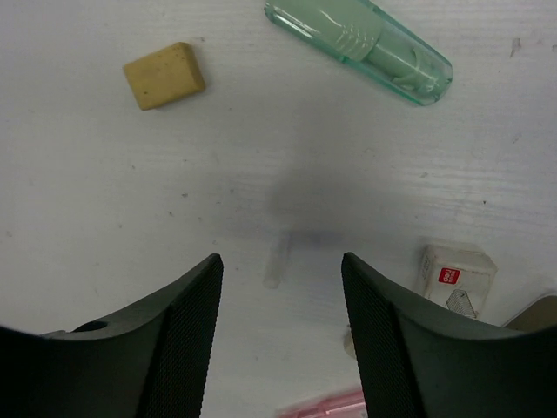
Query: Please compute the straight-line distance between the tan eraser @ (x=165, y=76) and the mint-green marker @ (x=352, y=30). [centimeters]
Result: 8.6 cm
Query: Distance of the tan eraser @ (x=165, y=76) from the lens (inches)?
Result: 6.2 in
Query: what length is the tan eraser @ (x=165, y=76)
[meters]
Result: 0.034 m
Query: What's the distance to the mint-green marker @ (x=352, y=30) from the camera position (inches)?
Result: 5.4 in
